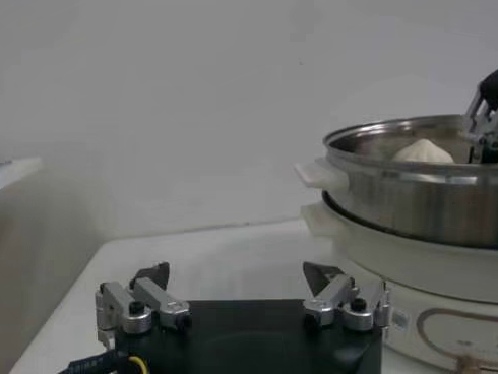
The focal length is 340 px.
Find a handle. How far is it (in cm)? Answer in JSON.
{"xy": [321, 176], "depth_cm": 36.4}
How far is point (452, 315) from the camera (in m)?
0.30
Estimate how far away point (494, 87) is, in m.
0.28
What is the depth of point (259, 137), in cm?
68.0
